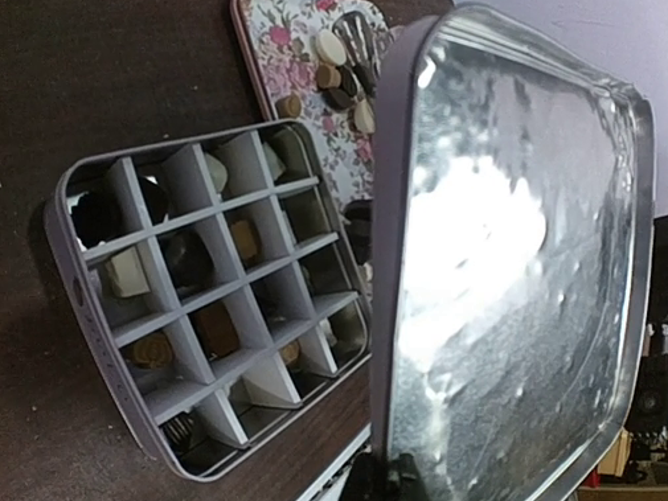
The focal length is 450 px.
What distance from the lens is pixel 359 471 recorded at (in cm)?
8.3

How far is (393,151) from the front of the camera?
0.250 feet

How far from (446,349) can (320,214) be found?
8.65 inches

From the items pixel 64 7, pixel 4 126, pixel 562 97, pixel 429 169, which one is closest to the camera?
pixel 429 169

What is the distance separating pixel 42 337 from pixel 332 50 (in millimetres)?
342

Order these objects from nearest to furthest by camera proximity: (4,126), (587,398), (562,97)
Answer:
(562,97) < (587,398) < (4,126)

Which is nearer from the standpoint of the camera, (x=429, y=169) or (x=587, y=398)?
(x=429, y=169)

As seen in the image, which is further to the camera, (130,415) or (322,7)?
(322,7)

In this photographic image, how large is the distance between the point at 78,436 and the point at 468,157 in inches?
9.93

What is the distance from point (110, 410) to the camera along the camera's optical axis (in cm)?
23.6

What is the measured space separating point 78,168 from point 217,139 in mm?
96

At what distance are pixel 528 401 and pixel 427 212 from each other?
3.53 inches

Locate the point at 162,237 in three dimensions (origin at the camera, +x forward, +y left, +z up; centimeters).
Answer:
(25.6, 10.4, 0.8)

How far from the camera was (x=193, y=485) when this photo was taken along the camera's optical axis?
0.861 ft

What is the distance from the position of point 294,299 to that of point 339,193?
133mm

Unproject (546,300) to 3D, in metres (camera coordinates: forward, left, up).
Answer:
(0.150, -0.078, -0.019)

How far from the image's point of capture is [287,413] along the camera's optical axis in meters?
0.271

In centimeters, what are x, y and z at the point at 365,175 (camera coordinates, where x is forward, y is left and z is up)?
(42.6, -3.0, 7.3)

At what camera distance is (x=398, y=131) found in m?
0.076

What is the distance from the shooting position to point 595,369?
0.182 meters

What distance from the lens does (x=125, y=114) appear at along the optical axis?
0.269 meters

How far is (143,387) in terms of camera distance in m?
0.251

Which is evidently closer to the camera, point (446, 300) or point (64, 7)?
point (446, 300)
